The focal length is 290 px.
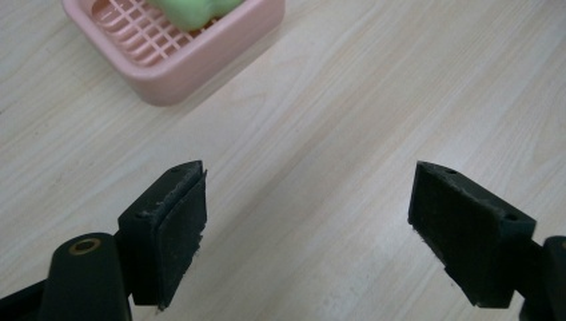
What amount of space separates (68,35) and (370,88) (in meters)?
0.209

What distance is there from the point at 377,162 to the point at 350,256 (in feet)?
0.204

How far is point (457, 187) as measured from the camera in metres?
0.077

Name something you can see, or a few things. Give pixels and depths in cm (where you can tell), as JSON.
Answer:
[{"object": "dish", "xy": [166, 46], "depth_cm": 18.0}, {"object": "soap", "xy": [194, 10]}]

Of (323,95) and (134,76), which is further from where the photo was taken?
(323,95)

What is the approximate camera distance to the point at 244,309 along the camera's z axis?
166 millimetres

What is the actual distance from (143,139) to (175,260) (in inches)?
5.16

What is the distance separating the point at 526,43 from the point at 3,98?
14.52 inches

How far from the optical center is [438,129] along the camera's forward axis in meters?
0.199

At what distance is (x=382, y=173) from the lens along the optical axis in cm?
18.9

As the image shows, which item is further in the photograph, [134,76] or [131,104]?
[131,104]

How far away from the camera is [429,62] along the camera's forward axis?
21.0 cm

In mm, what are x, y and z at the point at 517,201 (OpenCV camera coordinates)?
(156, 27, 191)

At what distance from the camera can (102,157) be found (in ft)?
0.584

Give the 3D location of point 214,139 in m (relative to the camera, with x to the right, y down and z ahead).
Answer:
(-0.044, -0.013, 0.185)

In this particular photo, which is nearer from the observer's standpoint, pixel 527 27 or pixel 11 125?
pixel 11 125

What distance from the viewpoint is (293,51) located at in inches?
8.02

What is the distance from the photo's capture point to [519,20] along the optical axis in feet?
0.736
